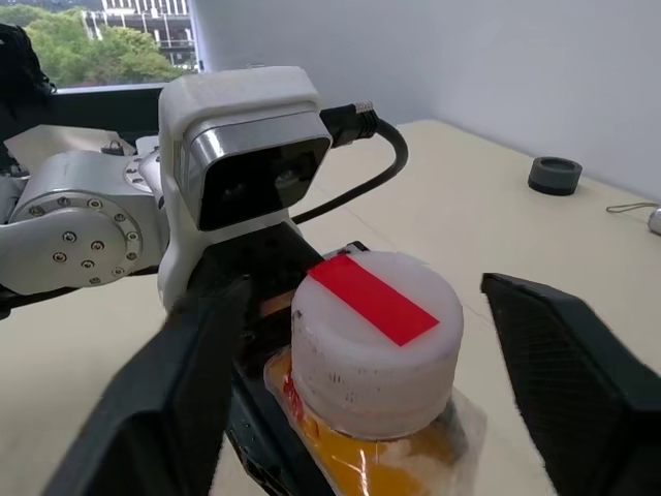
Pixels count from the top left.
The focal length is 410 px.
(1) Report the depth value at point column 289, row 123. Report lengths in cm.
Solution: 11.9 cm, roughly.
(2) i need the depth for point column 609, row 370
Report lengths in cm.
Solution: The depth is 6.3 cm.
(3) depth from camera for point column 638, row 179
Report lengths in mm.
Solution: Somewhere near 553 mm.
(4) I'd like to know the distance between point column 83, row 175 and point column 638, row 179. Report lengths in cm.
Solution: 65.6 cm
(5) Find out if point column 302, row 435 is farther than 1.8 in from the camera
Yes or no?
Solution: yes
